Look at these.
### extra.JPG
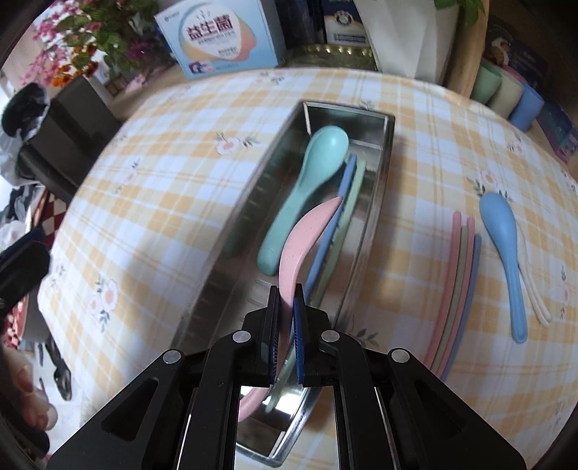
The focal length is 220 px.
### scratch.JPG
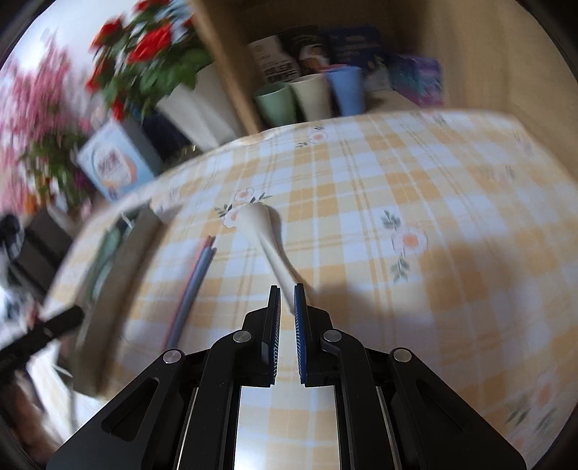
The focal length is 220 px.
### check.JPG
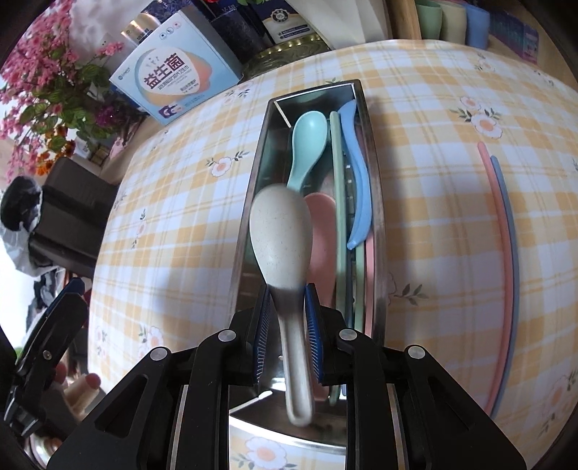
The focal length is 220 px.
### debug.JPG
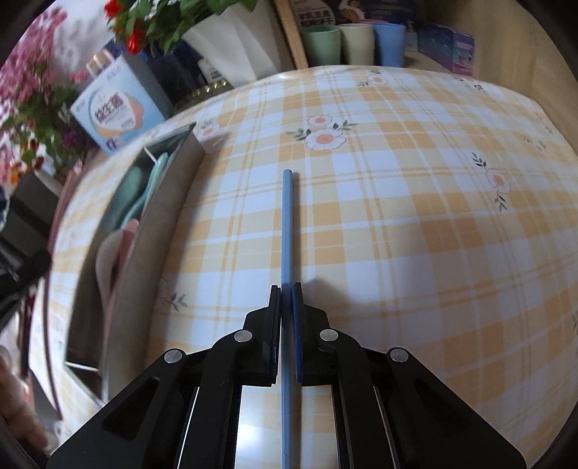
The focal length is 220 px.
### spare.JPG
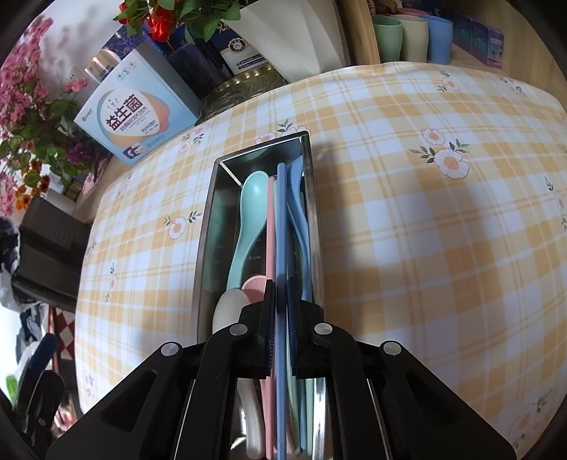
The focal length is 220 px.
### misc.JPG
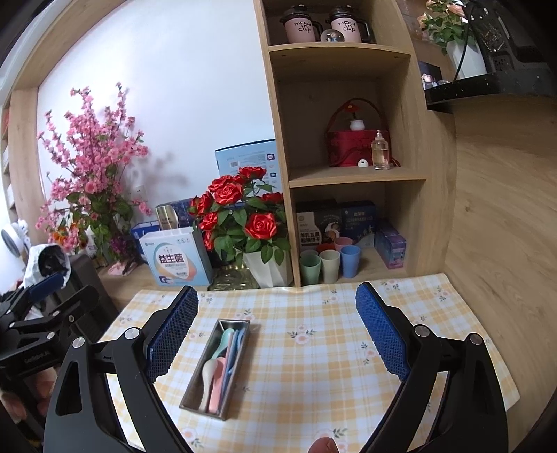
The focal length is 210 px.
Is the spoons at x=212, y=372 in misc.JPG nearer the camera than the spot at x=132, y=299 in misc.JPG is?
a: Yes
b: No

a

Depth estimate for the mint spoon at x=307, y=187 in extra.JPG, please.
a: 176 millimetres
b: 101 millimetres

a

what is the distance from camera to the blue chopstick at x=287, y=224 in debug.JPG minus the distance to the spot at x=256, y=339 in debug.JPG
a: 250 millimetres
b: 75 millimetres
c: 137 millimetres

b

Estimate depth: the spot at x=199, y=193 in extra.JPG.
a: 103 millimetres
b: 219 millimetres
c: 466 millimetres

b

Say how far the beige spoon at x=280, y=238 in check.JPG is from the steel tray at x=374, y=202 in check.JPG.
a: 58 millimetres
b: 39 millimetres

a

